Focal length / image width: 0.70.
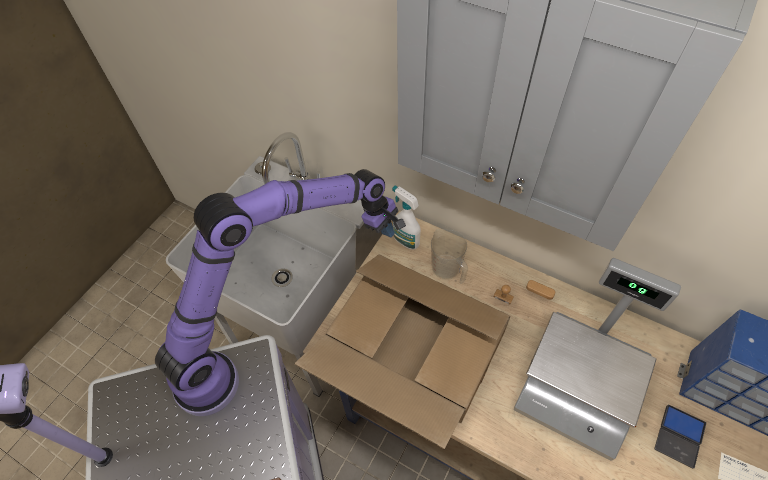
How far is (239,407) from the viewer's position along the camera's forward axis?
1.60 metres

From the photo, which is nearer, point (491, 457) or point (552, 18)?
point (552, 18)

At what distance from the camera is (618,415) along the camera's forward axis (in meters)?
1.50

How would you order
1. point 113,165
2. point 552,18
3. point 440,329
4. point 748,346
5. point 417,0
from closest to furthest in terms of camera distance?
1. point 552,18
2. point 417,0
3. point 748,346
4. point 440,329
5. point 113,165

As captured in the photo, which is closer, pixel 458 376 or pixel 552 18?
pixel 552 18

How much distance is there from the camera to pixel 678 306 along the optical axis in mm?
1684

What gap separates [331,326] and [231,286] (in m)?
0.81

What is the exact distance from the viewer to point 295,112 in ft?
6.37

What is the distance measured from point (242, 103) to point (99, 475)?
4.378 feet

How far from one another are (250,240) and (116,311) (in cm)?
99.7

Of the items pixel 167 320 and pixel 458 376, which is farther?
pixel 167 320

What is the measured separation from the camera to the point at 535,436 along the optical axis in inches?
62.19

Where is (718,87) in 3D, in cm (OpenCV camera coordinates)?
(68.9, -31.4, 111.3)

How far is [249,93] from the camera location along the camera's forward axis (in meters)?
2.00

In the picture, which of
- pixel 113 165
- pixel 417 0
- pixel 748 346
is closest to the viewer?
pixel 417 0

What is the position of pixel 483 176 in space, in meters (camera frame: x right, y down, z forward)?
(0.239, -0.152, 1.297)

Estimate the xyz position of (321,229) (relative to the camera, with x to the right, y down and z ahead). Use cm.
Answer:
(-25.7, -4.3, 222.2)

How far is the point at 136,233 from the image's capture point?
3076 mm

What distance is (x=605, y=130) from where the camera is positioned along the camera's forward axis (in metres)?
1.07

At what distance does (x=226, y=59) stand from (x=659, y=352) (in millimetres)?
1754

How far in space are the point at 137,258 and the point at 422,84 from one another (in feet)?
7.80

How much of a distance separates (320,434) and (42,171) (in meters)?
1.71

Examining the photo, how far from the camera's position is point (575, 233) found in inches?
52.45
